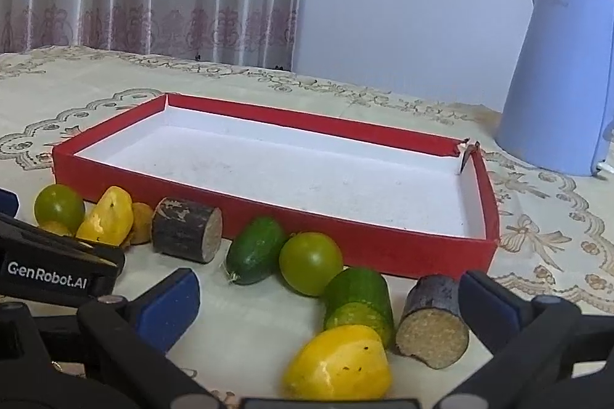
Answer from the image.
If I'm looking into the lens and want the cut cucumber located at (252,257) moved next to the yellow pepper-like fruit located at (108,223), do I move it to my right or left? right
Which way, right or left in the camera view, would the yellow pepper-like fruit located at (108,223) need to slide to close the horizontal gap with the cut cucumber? right
